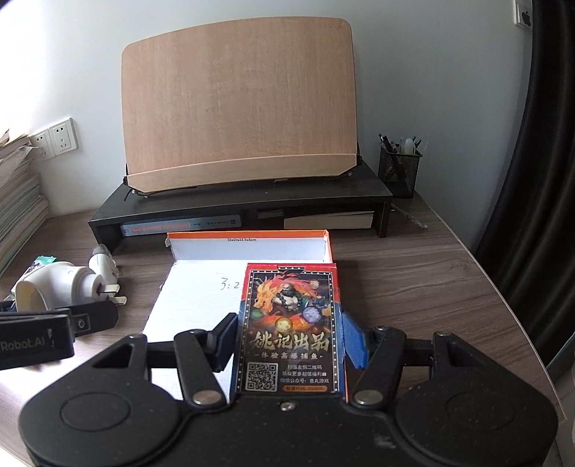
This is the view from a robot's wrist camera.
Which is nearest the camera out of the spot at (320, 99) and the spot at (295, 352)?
The spot at (295, 352).
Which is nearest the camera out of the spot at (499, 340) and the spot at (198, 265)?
The spot at (499, 340).
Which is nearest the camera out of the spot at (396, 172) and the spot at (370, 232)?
The spot at (370, 232).
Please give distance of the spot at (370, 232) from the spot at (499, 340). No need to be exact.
27 centimetres.
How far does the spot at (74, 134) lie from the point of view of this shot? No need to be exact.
48 centimetres.
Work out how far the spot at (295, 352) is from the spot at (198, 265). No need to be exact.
30 centimetres.
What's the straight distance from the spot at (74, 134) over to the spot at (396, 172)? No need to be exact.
73 centimetres.
